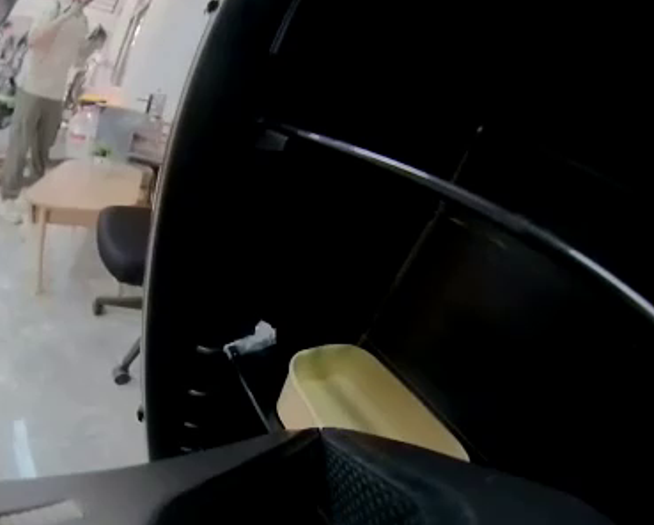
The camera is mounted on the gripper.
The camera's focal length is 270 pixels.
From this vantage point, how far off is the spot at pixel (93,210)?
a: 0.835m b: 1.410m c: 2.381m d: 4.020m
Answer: a: 0.835m
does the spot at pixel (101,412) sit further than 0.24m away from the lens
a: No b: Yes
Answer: b: Yes
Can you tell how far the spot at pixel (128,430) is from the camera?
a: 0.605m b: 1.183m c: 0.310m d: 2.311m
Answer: a: 0.605m
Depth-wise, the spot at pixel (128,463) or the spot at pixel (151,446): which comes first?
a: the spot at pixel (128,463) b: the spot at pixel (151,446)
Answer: b: the spot at pixel (151,446)
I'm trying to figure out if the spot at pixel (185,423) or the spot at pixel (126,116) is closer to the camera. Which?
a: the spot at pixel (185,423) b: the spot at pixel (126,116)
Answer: a: the spot at pixel (185,423)
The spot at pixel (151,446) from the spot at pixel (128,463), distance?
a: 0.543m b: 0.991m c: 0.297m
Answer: a: 0.543m
